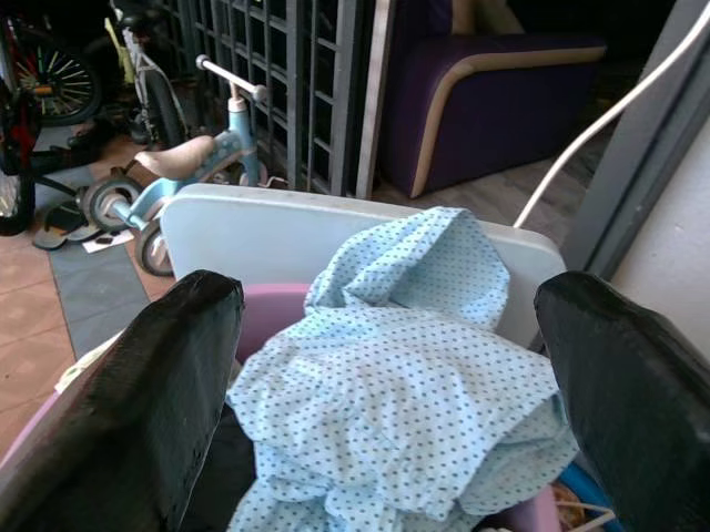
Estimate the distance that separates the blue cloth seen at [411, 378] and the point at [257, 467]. I'd say 121 millimetres.
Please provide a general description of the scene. A light blue fabric with dark dots lies bunched up in a pink container between two dark gripper fingers, with a pale, rounded panel behind it. In the background, a small child's balance bike and other cycles stand near a dark metal grille. A sofa is visible beyond the doorway on the right.
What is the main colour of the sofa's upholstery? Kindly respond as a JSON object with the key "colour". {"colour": "purple"}
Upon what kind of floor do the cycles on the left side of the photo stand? They stand on a tiled floor.
